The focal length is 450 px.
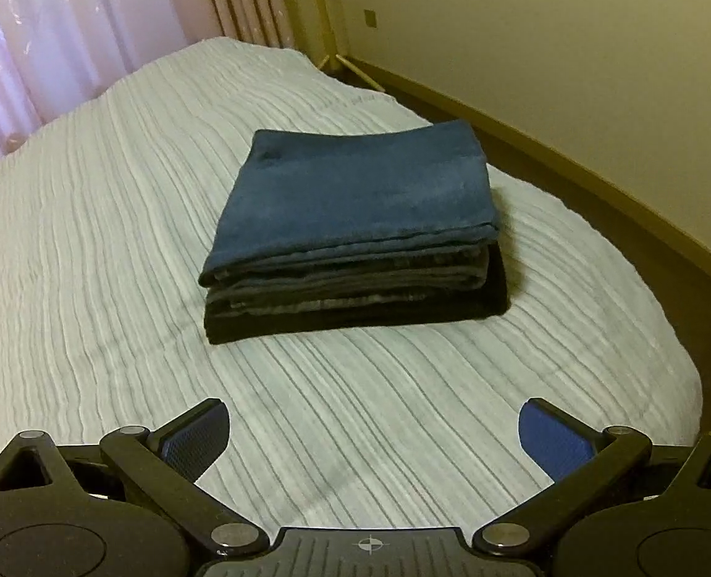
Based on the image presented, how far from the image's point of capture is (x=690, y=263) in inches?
45.52

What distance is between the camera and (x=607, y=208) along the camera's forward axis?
1379 mm

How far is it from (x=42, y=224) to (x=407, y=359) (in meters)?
0.76

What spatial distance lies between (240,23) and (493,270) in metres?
1.71

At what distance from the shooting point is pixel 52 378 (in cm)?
50.8

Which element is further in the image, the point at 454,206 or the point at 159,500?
the point at 454,206

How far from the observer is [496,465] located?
0.36m

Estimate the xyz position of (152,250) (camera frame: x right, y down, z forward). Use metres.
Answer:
(-0.297, -0.057, 0.625)

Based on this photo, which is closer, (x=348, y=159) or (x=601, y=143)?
(x=348, y=159)

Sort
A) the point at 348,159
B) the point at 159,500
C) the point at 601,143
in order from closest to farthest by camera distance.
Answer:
the point at 159,500 < the point at 348,159 < the point at 601,143

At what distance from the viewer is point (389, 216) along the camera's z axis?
45.9 cm

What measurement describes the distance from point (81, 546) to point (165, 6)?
1916 mm

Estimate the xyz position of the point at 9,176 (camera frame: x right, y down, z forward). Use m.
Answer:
(-0.932, -0.303, 0.947)

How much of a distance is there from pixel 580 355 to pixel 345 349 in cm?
24.1

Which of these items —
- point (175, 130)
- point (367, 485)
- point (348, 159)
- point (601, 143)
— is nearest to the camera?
point (367, 485)

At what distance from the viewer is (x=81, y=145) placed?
0.93 meters

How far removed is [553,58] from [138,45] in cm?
149.5

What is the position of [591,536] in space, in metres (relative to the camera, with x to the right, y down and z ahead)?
(0.034, 0.036, 0.052)

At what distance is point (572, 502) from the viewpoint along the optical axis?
6.3 cm

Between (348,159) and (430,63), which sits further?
(430,63)

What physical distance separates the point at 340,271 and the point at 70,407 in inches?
14.78

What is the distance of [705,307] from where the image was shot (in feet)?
3.46

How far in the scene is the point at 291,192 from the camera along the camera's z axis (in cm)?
52.5
